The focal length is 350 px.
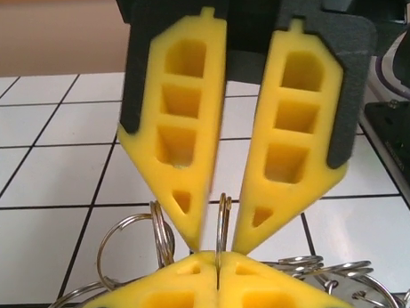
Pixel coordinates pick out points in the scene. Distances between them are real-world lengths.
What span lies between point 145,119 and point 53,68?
640 mm

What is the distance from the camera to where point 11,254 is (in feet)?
1.009

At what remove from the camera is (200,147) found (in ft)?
0.307

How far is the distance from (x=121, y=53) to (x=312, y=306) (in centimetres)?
63.5

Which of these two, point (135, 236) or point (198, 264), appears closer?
point (198, 264)

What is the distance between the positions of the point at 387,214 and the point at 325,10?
0.278 metres

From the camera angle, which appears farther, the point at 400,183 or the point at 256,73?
the point at 400,183

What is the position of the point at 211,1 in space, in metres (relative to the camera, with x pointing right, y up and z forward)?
(0.002, 0.042, 0.095)

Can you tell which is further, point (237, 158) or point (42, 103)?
point (42, 103)

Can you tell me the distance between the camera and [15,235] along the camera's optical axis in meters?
0.323

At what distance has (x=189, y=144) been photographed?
0.323 ft

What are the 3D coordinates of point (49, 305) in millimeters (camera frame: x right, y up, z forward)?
(-117, -114, 268)

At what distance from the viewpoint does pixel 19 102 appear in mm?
513

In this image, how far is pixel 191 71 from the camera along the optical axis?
10.2 centimetres

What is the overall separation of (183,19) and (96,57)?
1.957ft

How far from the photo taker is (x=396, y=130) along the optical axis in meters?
0.400

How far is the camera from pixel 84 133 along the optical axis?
0.443m

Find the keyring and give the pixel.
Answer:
(223, 214)
